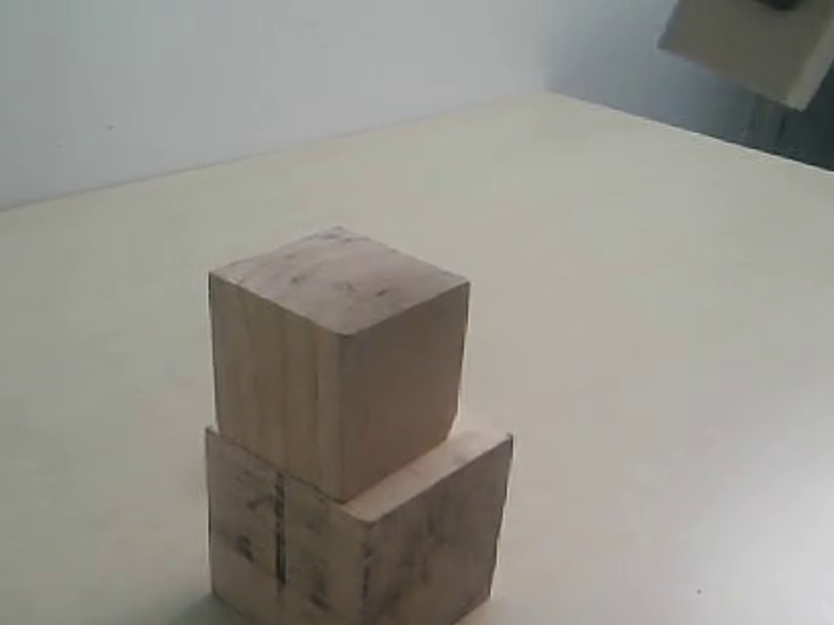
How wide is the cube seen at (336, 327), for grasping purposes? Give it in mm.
82 mm

